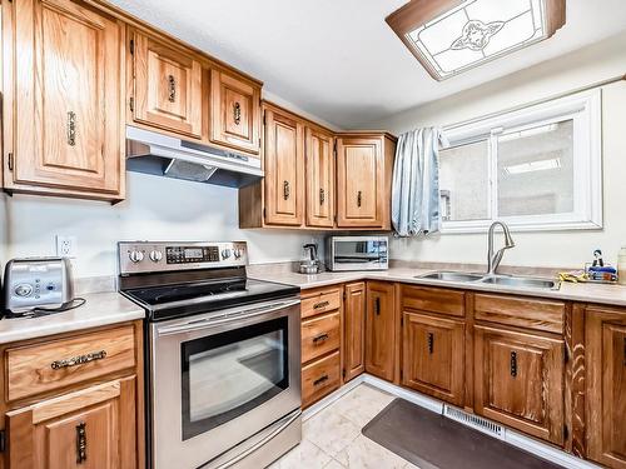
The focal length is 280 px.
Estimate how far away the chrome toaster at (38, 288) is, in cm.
114.0
